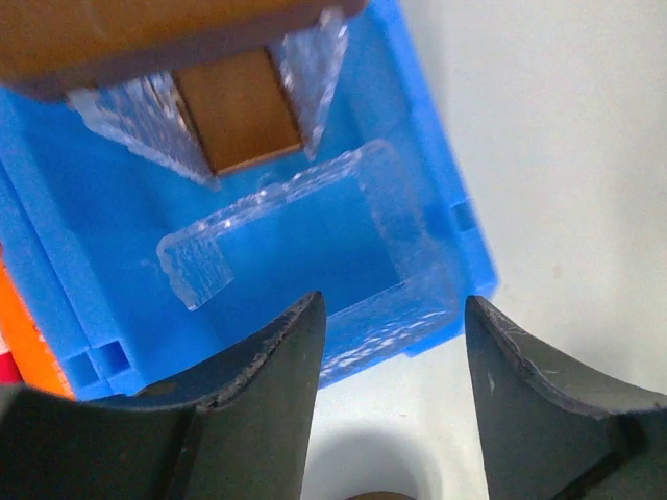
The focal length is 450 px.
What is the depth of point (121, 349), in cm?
16.1
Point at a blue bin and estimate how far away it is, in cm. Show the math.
Location: (90, 208)
Edge pixels: (3, 240), (459, 177)
Apparent size = √((459 − 3)² + (240 − 177)²) = 460 px
Real size ≈ 16.3 cm
Distance = focal length × real size ÷ apparent size = 450 × 16.3 ÷ 460 = 15.9 cm
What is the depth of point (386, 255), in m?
0.29
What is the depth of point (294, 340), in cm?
10.6
